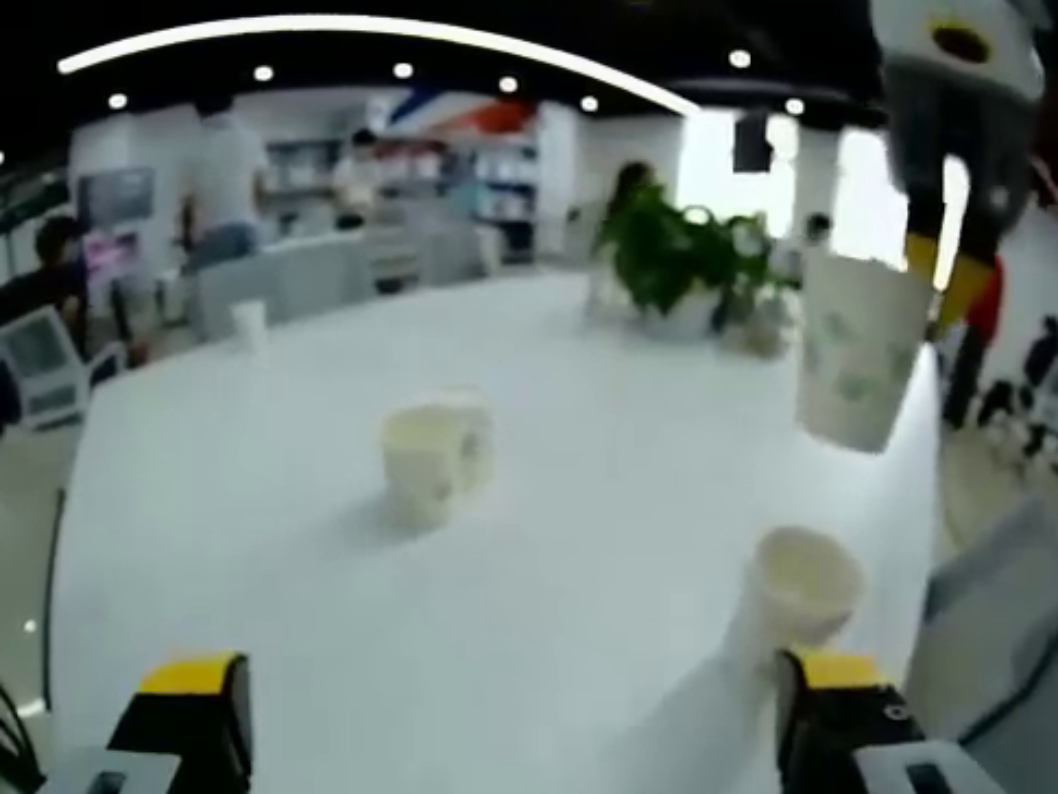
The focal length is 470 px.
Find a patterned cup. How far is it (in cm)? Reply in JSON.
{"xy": [862, 352], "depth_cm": 14.9}
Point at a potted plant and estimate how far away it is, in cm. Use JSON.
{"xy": [683, 251], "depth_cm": 70.7}
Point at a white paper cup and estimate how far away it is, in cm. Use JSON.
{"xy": [433, 463], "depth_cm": 35.7}
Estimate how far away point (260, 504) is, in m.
0.408
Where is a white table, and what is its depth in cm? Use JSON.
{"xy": [585, 775], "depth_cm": 21.2}
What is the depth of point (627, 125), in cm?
493.6
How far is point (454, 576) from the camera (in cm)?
34.4
